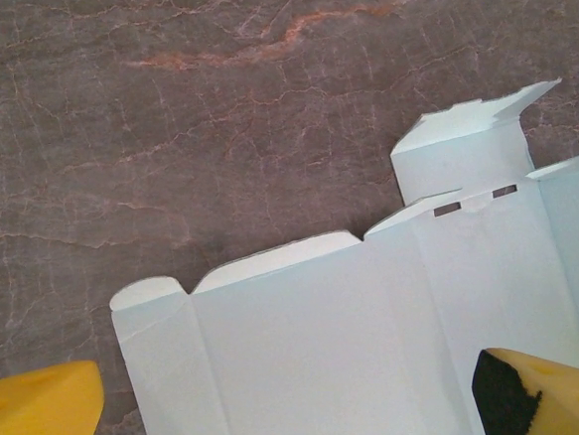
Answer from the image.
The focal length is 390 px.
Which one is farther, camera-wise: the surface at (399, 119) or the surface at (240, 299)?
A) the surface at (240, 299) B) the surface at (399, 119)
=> B
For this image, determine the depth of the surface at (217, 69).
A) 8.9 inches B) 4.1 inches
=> A
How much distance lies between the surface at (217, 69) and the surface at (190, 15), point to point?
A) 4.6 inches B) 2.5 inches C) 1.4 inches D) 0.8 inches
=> C
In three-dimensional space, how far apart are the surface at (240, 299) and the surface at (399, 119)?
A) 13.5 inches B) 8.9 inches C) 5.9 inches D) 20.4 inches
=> C
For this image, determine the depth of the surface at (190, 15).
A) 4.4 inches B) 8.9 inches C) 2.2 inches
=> B
